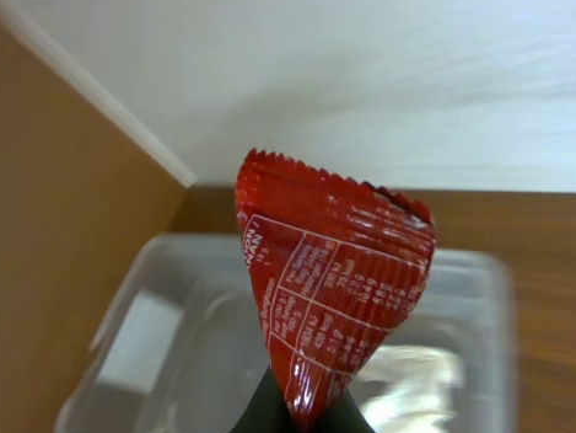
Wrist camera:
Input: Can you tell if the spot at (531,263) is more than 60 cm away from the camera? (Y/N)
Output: N
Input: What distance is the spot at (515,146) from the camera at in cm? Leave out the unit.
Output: 31.8
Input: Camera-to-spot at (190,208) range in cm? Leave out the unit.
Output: 57.2
